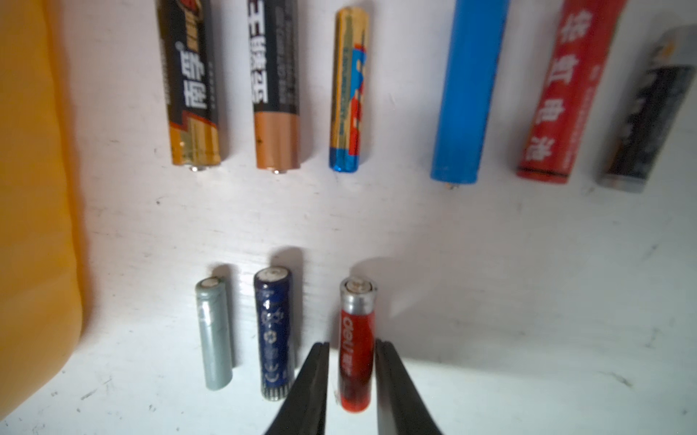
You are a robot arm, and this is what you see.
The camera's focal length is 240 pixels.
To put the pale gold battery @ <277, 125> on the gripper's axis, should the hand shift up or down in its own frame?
up
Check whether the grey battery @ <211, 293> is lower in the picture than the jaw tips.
no
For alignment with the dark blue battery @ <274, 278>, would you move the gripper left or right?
left
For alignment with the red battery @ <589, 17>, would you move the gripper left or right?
right
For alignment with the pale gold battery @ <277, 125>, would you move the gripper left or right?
left
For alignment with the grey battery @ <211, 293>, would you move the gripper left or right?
left
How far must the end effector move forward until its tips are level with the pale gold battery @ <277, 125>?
approx. 1.2 centimeters
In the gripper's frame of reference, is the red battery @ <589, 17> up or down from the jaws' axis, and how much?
up by 10.2 centimeters
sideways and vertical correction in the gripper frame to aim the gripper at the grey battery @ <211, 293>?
left by 5.1 centimeters / up by 2.4 centimeters
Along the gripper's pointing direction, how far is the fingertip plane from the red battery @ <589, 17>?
approx. 1.4 centimeters
